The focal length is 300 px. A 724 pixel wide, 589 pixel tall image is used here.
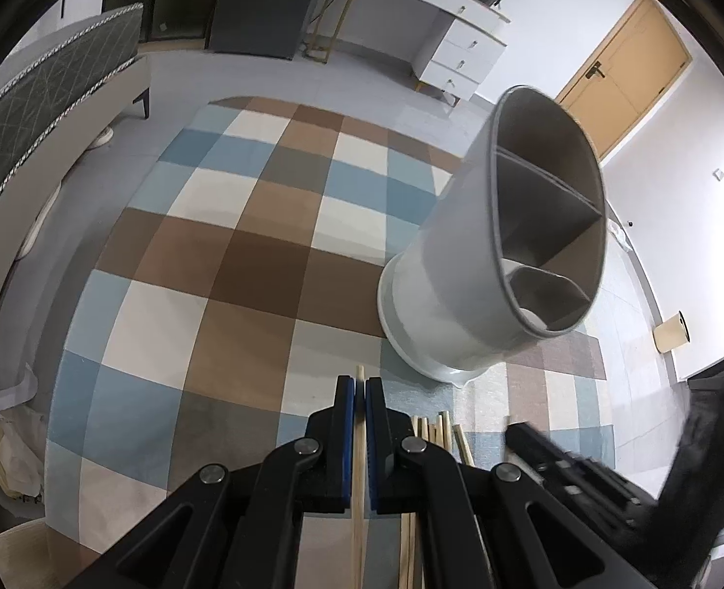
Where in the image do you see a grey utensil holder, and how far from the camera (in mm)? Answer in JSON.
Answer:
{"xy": [520, 254], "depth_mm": 171}

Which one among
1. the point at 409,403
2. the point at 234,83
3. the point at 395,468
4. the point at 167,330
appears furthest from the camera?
the point at 234,83

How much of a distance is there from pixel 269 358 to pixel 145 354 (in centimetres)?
8.3

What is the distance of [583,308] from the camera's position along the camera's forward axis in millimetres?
143

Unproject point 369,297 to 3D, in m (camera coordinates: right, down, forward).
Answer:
(0.006, 0.002, 0.230)

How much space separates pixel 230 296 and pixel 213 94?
44.25 inches

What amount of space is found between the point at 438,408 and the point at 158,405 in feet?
0.620

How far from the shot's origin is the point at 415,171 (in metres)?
0.342

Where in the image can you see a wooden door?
(623, 77)

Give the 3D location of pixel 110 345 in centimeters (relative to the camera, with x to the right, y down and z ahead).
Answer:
(-16.2, 3.0, 14.3)

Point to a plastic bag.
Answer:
(1,445)

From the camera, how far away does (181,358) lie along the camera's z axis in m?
0.160

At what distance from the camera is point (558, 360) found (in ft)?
0.922

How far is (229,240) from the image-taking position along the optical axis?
8.30 inches

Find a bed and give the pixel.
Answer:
(40,126)

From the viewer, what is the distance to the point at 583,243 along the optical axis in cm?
15.6

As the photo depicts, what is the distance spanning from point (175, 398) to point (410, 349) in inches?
6.02

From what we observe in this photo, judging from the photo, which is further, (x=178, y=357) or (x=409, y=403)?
(x=409, y=403)

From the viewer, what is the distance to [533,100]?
11.9 cm

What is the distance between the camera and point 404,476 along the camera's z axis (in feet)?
0.219

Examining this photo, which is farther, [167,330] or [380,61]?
[380,61]
